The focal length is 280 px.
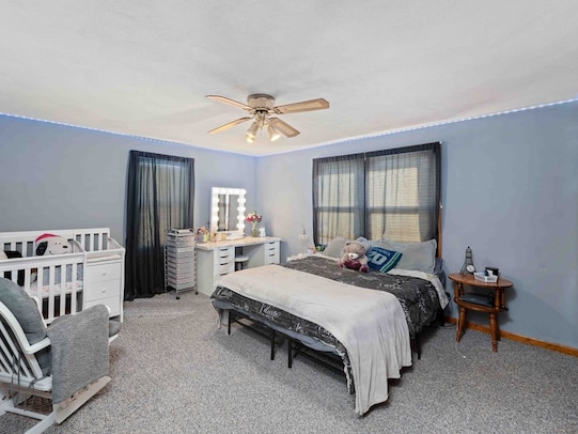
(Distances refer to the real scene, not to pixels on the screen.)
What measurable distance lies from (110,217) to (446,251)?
15.0ft

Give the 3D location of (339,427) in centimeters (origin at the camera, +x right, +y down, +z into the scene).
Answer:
(32, 135, 182)

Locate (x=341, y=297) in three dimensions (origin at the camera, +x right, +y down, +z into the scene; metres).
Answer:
(0.42, 0.66, 2.33)

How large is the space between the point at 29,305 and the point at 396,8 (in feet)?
8.56

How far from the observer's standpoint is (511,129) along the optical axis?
10.1 ft

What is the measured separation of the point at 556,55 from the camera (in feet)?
6.37

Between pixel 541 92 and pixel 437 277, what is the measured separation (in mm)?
1994

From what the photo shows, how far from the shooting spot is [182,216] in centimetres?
460

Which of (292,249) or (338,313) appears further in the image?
(292,249)

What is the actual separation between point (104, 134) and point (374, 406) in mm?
4476

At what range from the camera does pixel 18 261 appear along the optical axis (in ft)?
8.60

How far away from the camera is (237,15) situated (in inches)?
57.7

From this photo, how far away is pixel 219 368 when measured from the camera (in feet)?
7.94

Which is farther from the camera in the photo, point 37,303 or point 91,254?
point 91,254

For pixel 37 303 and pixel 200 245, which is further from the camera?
pixel 200 245

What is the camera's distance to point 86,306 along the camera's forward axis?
3.06 meters

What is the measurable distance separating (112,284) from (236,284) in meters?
1.67

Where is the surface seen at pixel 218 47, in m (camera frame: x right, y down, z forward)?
(-0.46, -1.08, 1.75)

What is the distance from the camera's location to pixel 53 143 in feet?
11.2

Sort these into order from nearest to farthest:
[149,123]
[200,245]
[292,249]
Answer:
[149,123] → [200,245] → [292,249]

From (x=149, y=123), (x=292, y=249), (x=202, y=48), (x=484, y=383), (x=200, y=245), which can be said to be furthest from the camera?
(x=292, y=249)

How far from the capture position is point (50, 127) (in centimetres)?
339

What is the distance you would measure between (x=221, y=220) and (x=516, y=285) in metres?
4.29
